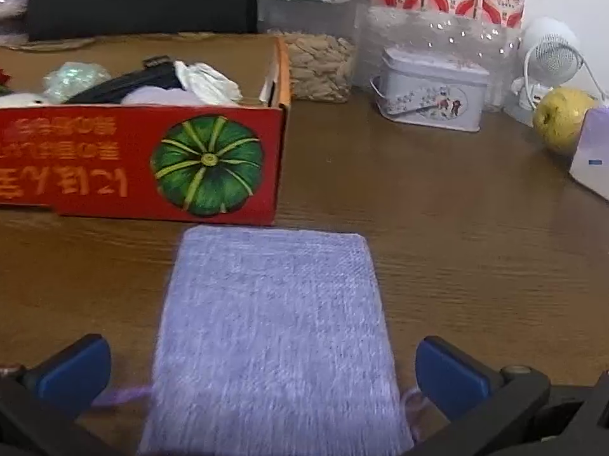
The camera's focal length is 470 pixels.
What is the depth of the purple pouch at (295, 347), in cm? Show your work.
Physical size ≈ 9.3 cm
Opposite edges: (155, 343), (391, 351)
Size in pixels = √((391 − 155)² + (351 − 343)²) = 236 px
Distance from the camera = focal length × physical size ÷ size in pixels = 470 × 9.3 ÷ 236 = 18.5 cm
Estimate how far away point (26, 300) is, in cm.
20.1
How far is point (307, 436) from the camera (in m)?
0.142
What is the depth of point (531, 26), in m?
0.444
